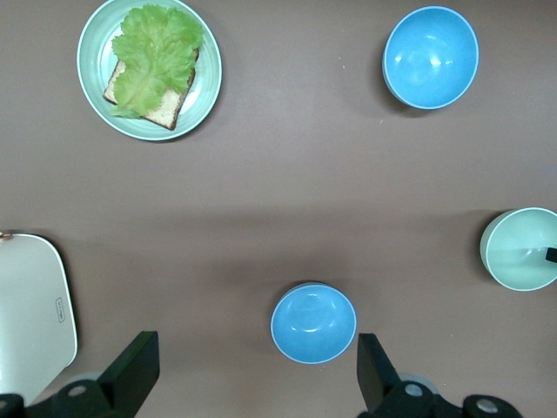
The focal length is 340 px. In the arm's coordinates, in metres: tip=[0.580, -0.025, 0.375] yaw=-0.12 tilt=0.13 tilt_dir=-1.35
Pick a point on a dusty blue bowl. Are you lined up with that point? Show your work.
Dusty blue bowl: at (312, 321)
Where the gripper would land: (264, 203)
Error right in the picture ≈ 0.076 m
Error up in the picture ≈ -0.203 m
Picture right, in the arm's axes = (cos(yaw), sin(yaw)) = (cos(-0.12), sin(-0.12)) = (0.993, -0.120)
Picture up, in the arm's axes = (-sin(yaw), cos(yaw)) = (0.120, 0.993)
Move = error right × picture right + error up × picture up = 0.076 × (0.993, -0.120) + (-0.203) × (0.120, 0.993) = (0.051, -0.211) m
Goal = tip + move = (0.580, -0.025) + (0.051, -0.211) = (0.631, -0.236) m
Length of the move = √(0.051² + (-0.211)²) = 0.217 m
Lined up (within 0.02 m)? 0.217 ≥ 0.02, so no
